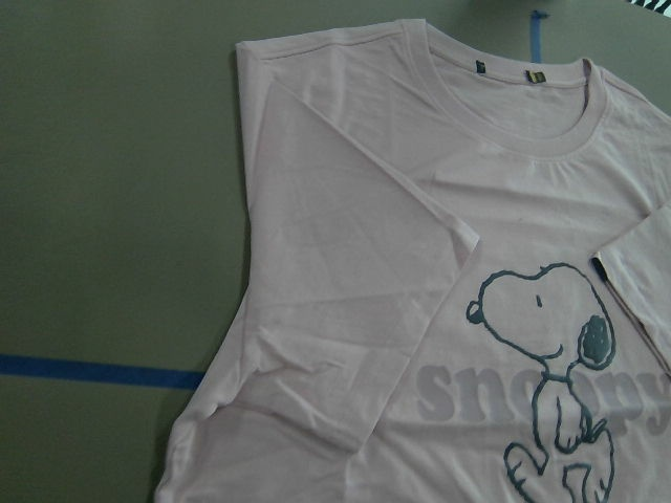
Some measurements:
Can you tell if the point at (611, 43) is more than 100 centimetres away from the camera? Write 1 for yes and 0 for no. 0
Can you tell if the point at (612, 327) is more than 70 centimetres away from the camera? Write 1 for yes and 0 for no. 0
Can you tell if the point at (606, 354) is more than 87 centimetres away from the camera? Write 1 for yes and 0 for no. 0
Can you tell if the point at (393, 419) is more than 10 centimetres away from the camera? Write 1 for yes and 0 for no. 1
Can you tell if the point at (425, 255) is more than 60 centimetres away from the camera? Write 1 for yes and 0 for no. 0
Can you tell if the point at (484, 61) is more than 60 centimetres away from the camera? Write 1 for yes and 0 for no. 0
